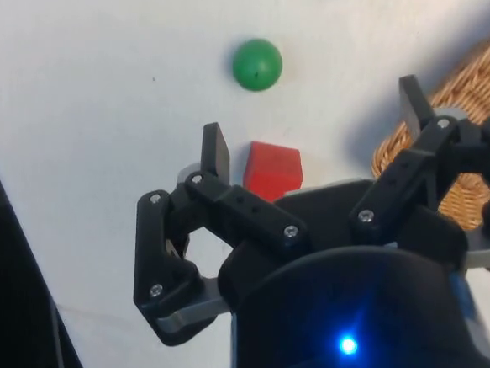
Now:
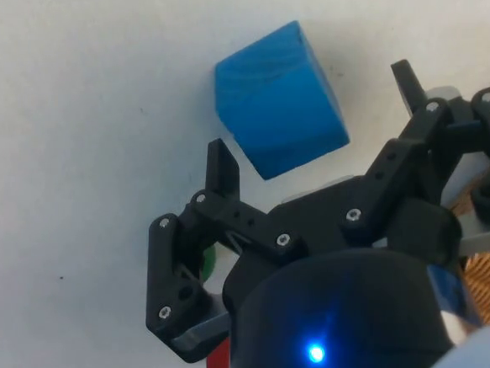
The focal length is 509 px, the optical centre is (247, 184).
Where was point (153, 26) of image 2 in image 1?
out of view
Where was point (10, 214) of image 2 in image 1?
[135, 9]
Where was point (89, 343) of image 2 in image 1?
[155, 150]
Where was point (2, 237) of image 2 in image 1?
[122, 30]
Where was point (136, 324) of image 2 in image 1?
[197, 139]
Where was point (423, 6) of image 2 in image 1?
out of view
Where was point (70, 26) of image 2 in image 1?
out of view
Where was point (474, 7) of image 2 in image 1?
out of view
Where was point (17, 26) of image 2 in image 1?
out of view
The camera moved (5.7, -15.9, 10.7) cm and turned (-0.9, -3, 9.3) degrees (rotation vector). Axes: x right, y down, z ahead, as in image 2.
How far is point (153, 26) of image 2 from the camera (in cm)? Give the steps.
Match in image 1: out of view, so can't triangulate
Estimated depth ≈ 25.9 cm
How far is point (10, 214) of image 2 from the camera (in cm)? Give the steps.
Match in image 1: (135, 9)
Lens distortion: small
Without the rotation = (135, 9) rotated by (0.9, 3, -9.3) degrees = (135, 20)
Shift in y = 20 - 214 = -194 px
Pixels from centre = 20 - 184 = -164 px
Depth = (focal length * move down - pixels from centre * move ahead) / shift = (509 * (-15.9) - (-164) * 10.7) / (-194) = (-8093.1 - (-1754.8)) / (-194) = -6338.3 / (-194) = 32.7 cm
